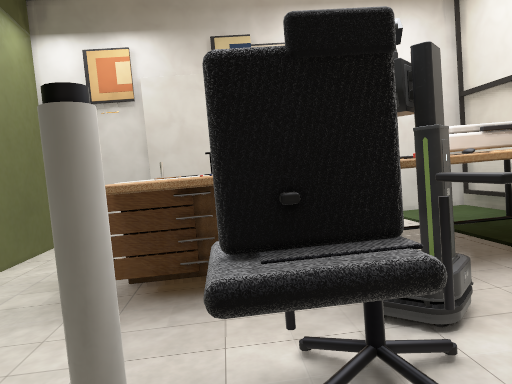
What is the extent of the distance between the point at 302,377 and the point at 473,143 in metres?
2.19

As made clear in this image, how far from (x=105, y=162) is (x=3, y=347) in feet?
10.13

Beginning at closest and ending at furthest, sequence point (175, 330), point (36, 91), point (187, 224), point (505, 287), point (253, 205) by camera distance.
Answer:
point (253, 205) < point (175, 330) < point (505, 287) < point (187, 224) < point (36, 91)

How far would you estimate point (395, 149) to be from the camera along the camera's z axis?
996mm

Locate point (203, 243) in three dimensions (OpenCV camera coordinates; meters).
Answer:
(-0.386, 0.379, 2.706)

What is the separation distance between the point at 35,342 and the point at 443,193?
6.757ft

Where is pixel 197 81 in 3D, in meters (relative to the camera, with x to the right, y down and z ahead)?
(-0.730, -1.379, 4.590)

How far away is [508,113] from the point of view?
13.556 feet

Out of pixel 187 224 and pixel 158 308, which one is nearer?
pixel 158 308

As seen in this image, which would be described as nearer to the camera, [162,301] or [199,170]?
[162,301]

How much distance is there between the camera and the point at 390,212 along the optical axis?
1001 millimetres

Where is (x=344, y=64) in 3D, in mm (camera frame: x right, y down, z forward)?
(233, -335, 968)

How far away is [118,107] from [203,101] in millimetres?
1055

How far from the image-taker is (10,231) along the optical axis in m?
3.67

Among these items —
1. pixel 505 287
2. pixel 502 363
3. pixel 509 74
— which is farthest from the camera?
pixel 509 74

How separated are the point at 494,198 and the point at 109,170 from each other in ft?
15.56

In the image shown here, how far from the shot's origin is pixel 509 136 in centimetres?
268.2

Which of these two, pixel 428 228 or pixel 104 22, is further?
pixel 104 22

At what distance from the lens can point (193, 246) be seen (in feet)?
8.77

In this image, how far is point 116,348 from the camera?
779 mm

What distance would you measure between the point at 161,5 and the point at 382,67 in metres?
4.35

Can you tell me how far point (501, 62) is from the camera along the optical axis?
4165mm

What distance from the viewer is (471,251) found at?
109.48 inches
